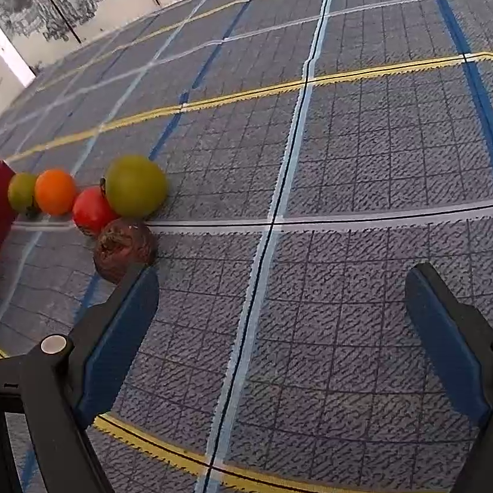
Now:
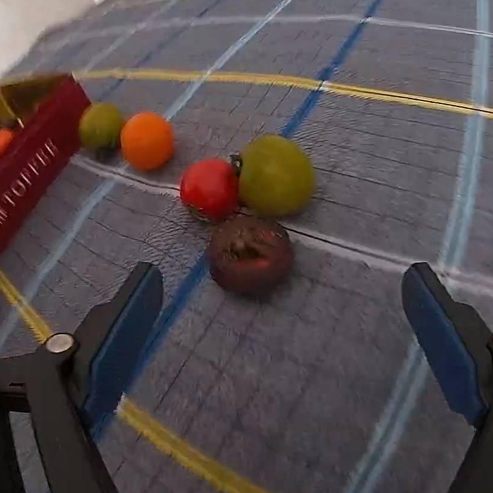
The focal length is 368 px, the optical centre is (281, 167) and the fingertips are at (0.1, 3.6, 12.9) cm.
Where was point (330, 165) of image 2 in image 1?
[183, 167]
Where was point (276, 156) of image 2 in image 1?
[125, 170]
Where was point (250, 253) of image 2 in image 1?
[116, 246]
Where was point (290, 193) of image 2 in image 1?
[145, 195]
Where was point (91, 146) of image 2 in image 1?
[22, 210]
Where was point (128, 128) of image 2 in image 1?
[37, 185]
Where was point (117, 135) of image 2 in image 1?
[34, 194]
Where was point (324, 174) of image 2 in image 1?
[179, 176]
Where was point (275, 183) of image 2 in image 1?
[129, 189]
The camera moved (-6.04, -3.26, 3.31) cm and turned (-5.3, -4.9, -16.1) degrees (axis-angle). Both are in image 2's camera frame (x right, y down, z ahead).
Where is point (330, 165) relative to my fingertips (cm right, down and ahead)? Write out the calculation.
In image 1: (183, 167)
Lens distortion: small
With the camera's turn undone = (183, 167) rotated by (5.3, 4.9, 16.1) degrees = (224, 111)
Shift in x = 224 - 330 = -106 px
Pixels from centre = 224 - 281 = -57 px
Depth = (focal length * move right - pixels from centre * move ahead) / shift = (368 * (-6.04) - (-57) * 3.31) / (-106) = (-2222.72 - (-188.67)) / (-106) = -2034.05 / (-106) = 19.2 cm
Right of the camera = (x - centre x) * depth / focal length = (330 - 281) * 19.2 / 368 = 2.6 cm
Down from the camera = (y - centre y) * depth / focal length = (165 - 167) * 19.2 / 368 = -0.1 cm
Offset = (right, down, depth) - fingertips = (2.6, -0.1, 19.2) - (0.1, 3.6, 12.9) = (2.5, -3.7, 6.3) cm
Between the fingers? no
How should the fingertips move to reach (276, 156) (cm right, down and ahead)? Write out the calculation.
In image 1: (125, 170)
Lens distortion: too large to triangulate
Depth ≈ 15.8 cm
Right of the camera = (x - centre x) * depth / focal length = (276 - 281) * 15.8 / 368 = -0.2 cm
Down from the camera = (y - centre y) * depth / focal length = (156 - 167) * 15.8 / 368 = -0.5 cm
Offset = (right, down, depth) - fingertips = (-0.2, -0.5, 15.8) - (0.1, 3.6, 12.9) = (-0.3, -4.1, 2.9) cm
Between the fingers? no
